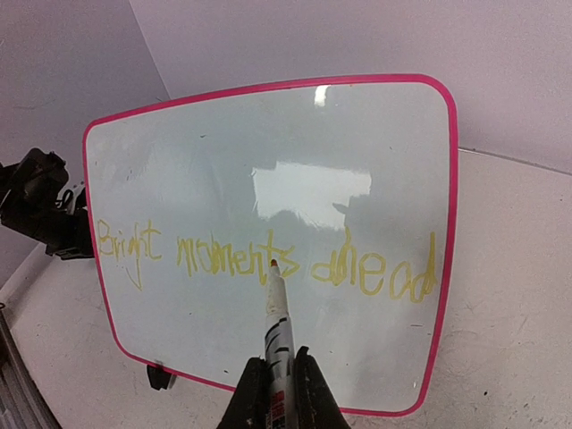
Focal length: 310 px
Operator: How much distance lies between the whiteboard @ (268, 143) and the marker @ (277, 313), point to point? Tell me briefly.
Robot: Straight-line distance, the whiteboard @ (268, 143) to the marker @ (277, 313): 5.5 in.
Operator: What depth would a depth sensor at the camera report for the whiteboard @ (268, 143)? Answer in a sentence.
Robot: The range from the camera to the whiteboard @ (268, 143) is 8.7 in.
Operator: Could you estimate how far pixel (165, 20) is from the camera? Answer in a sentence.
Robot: The distance from the camera to pixel (165, 20) comes out to 25.7 in.
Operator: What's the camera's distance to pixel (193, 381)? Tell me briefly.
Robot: The range from the camera to pixel (193, 381) is 12.5 in.
